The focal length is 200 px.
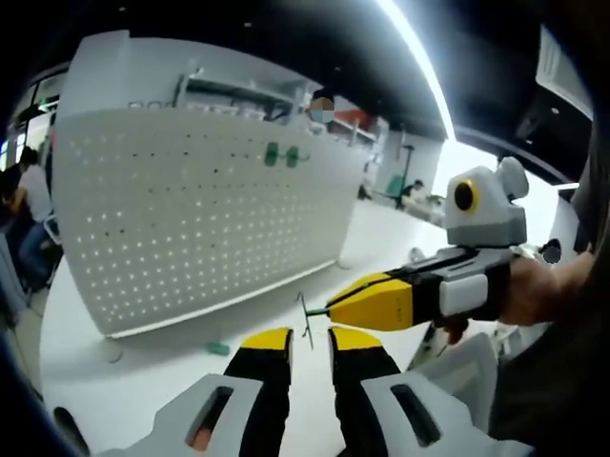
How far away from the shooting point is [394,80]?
249.9 cm

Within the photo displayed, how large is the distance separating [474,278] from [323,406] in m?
0.29

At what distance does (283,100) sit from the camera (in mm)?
2358

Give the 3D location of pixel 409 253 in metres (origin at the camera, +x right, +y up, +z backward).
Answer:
(0.480, -0.098, -0.869)

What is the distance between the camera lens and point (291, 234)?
0.47m

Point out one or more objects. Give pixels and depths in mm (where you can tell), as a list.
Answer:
- white perforated board [191, 219]: 278 mm
- white table [114, 381]
- thin wire hook [306, 316]

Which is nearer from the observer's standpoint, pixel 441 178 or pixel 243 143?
pixel 243 143

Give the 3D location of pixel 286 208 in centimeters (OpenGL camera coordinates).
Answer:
(-4.5, 5.0, -42.4)

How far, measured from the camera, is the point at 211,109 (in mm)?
1677

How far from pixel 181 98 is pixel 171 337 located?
7.028ft

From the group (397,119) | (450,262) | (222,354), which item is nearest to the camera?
(450,262)

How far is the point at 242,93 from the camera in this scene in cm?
205.1

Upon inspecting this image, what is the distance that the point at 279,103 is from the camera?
2.54 metres

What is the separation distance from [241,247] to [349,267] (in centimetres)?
40.7

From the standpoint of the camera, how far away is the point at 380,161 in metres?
4.80

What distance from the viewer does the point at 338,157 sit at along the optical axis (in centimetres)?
48.4

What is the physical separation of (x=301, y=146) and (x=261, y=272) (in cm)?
28.6
